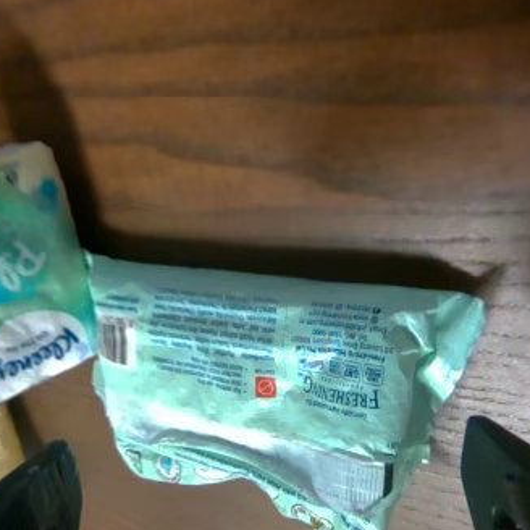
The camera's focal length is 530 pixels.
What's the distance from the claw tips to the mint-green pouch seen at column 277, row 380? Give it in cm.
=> ~3 centimeters
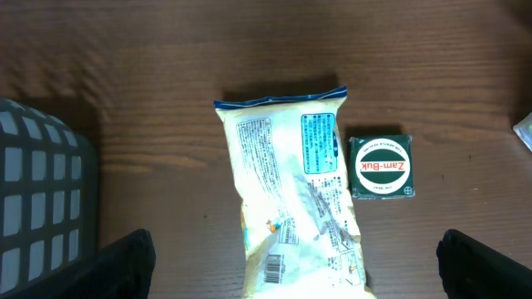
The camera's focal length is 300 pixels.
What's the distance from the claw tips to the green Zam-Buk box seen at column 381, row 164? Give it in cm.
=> ~22 centimeters
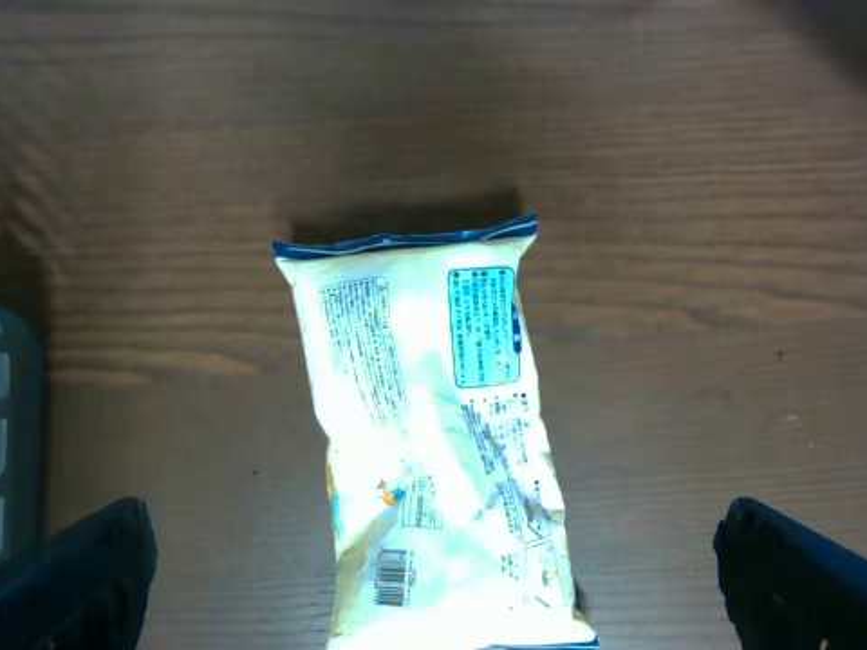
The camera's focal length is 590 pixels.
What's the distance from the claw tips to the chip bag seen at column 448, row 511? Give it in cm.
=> ~19 centimeters
